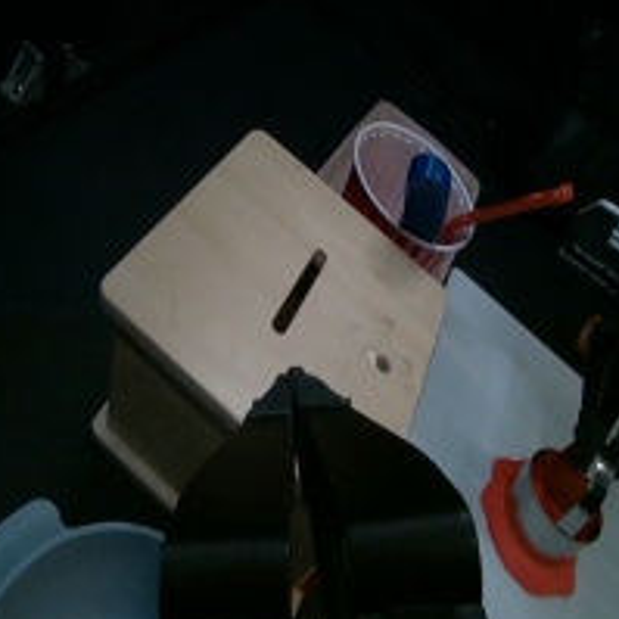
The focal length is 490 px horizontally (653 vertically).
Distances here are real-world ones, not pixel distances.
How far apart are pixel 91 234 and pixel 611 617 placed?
438 mm

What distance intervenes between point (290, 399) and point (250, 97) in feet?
1.436

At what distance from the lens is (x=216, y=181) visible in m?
0.273

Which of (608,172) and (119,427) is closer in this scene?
(119,427)

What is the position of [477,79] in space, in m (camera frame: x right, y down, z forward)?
(0.262, -0.270, 0.775)

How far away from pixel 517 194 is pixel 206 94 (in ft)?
1.325

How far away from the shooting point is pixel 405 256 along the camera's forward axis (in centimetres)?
30.4

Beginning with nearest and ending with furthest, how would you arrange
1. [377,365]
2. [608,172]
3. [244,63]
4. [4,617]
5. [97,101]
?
[4,617], [377,365], [97,101], [244,63], [608,172]

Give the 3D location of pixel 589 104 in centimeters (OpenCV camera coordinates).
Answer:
(35.8, -19.7, 63.9)

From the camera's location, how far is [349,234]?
0.963 ft

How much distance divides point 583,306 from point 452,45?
408 mm

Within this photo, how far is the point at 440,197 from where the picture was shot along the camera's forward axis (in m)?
0.284

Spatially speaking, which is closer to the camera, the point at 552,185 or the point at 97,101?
the point at 97,101

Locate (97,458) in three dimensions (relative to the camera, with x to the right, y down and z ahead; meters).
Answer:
(-0.124, 0.066, 0.276)

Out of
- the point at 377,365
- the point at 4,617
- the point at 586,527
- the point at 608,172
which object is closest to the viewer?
the point at 4,617

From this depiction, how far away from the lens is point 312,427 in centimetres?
10.7

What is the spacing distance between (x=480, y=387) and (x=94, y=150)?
1.184ft

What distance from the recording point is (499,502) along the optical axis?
0.364 meters

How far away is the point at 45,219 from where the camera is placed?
1.118 ft

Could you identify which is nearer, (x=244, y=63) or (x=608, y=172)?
(x=244, y=63)

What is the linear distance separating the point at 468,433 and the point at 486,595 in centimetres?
34.2

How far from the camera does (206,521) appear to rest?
7.4cm

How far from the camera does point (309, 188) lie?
30.1cm
